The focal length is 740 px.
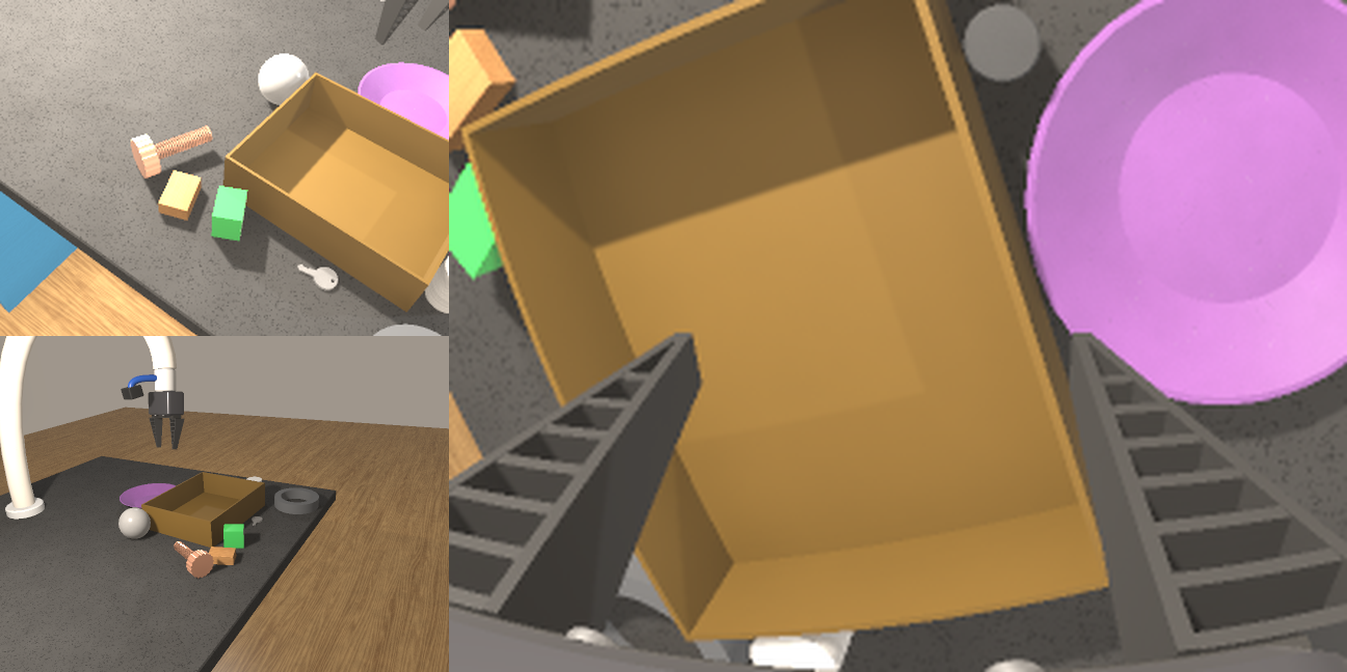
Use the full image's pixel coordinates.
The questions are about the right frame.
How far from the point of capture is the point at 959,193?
275 mm

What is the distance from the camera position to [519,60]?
29.5cm

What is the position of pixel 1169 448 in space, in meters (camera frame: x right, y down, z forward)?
(0.034, 0.015, 0.090)

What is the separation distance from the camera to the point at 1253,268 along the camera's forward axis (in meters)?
0.264

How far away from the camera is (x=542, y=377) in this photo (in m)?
0.351

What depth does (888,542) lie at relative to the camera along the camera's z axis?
0.339 metres

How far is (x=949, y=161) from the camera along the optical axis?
0.891 ft

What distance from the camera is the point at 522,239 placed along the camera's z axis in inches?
10.64

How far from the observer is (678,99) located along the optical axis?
28.3 centimetres

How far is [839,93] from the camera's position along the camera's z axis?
27.0 centimetres
